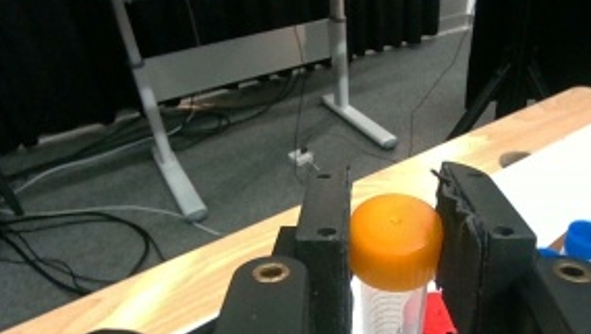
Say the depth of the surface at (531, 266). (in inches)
2.7 in

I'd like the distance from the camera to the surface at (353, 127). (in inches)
72.4 in

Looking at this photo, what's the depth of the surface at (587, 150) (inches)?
17.8 in

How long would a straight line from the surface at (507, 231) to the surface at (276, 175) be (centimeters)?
154.2 cm

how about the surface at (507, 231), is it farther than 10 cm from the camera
Nope

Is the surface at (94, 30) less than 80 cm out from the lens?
Nope

